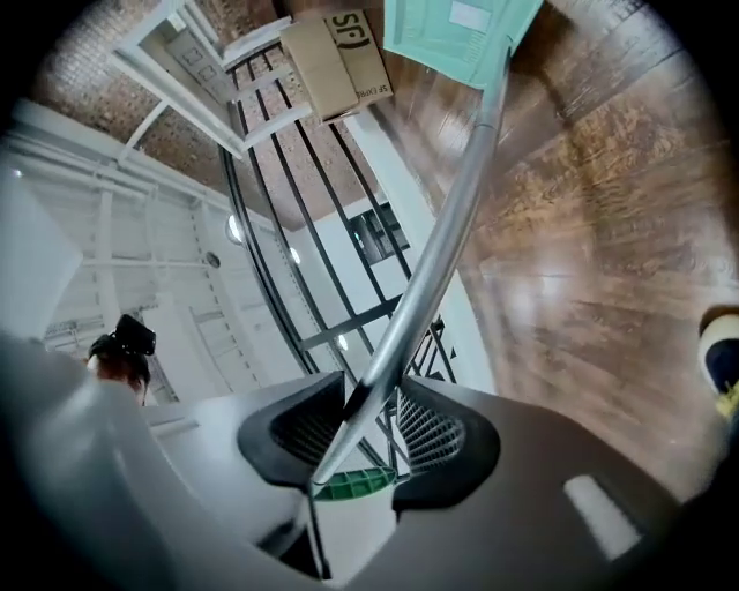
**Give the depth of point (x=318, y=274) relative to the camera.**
6.03 meters

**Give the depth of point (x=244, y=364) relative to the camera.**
2.63 meters

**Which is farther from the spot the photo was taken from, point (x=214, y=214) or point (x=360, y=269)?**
Point (x=360, y=269)

